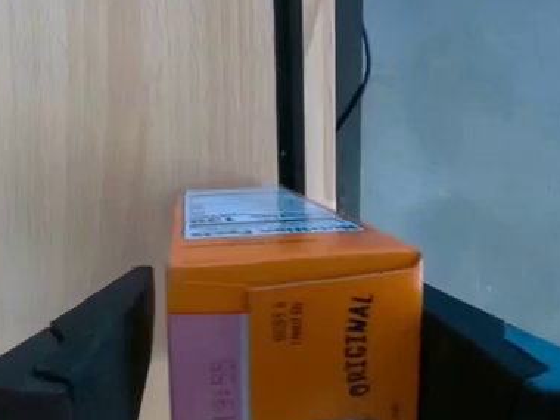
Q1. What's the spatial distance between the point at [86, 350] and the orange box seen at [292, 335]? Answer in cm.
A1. 3.1 cm.

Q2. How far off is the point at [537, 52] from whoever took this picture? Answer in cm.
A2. 135.5 cm.

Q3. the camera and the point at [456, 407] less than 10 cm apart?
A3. Yes.

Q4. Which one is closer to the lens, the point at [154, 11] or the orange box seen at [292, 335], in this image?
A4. The orange box seen at [292, 335].

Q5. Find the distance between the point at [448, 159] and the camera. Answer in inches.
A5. 51.4 in.

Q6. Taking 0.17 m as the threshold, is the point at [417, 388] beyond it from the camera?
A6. No.

